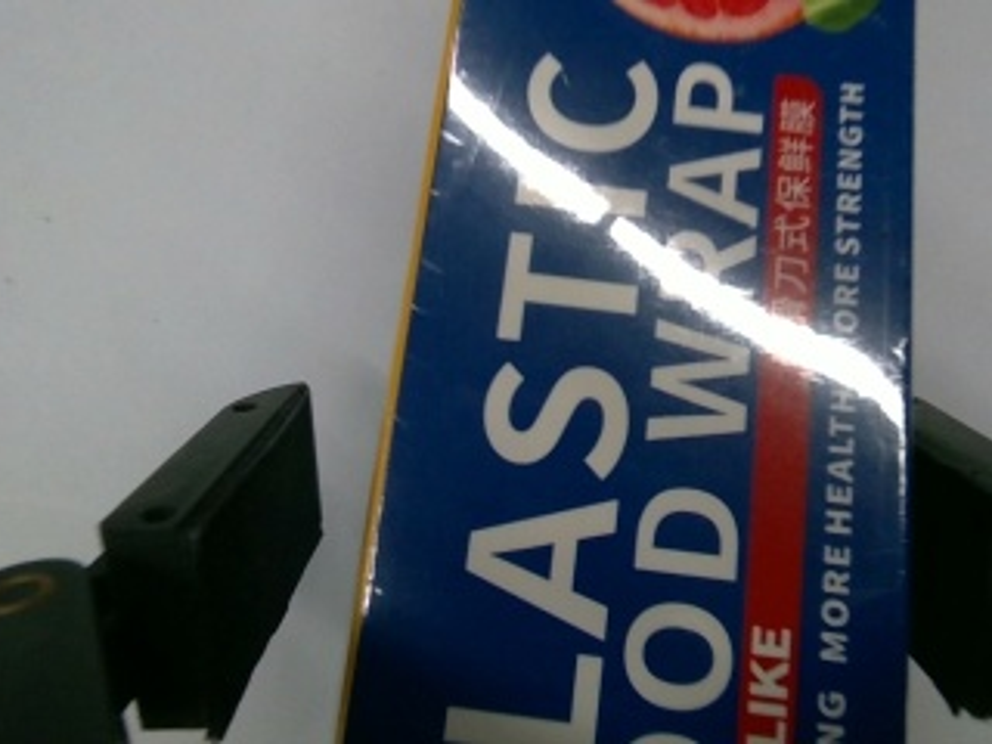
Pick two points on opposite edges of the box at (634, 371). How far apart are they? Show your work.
Physical size ≈ 5.0 cm
Edge pixels: (398, 369), (907, 374)
Size in the image = sqrt((907 - 398)^2 + (374 - 369)^2) = 509 px
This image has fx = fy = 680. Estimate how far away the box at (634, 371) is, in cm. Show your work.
Distance from the camera = focal length * physical size / size in the image = 680 * 5.0 / 509 = 6.7 cm
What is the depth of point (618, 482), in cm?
6.6
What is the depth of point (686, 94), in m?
0.074
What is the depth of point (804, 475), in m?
0.065
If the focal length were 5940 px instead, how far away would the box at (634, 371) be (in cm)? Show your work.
Distance from the camera = focal length * physical size / size in the image = 5940 * 5.0 / 509 = 58.3 cm
